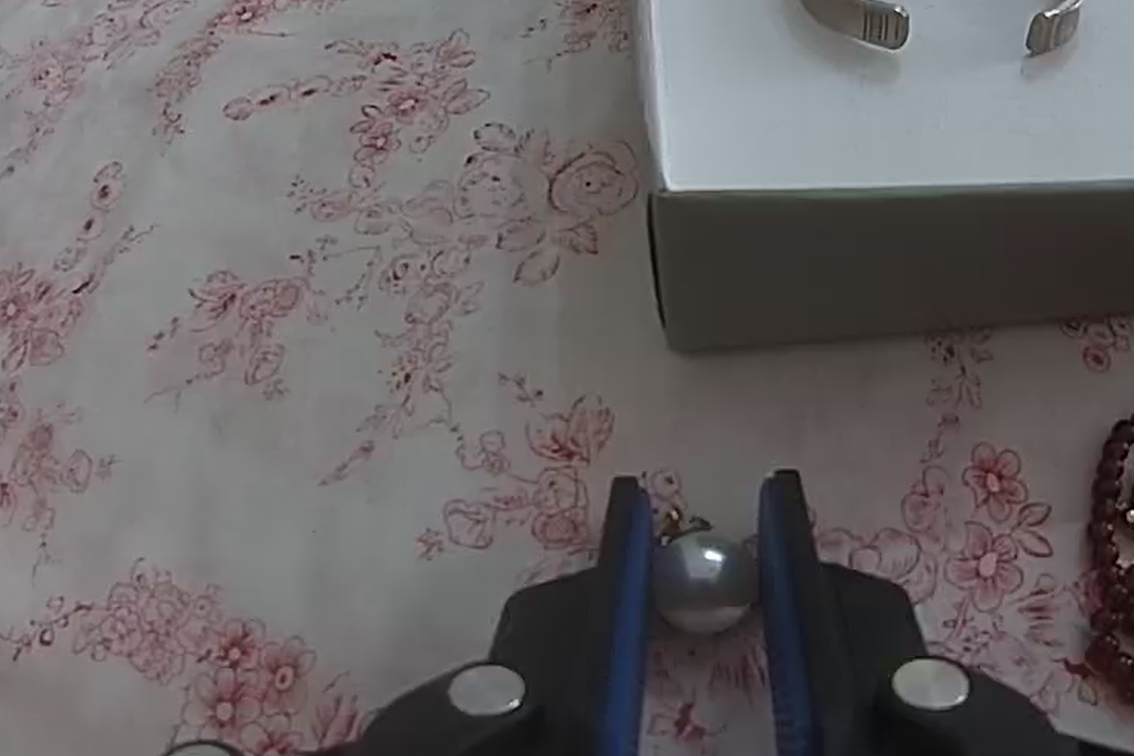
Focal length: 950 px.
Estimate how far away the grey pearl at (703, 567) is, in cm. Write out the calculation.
Actual size ≈ 1.4 cm
Opposite edges: (703, 527), (703, 635)
Apparent size = 635 - 527 = 108 px
Distance from the camera = focal length × actual size / apparent size = 950 × 1.4 / 108 = 12.3 cm
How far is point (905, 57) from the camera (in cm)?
18.9
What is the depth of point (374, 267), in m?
0.16
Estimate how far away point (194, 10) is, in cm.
21.8
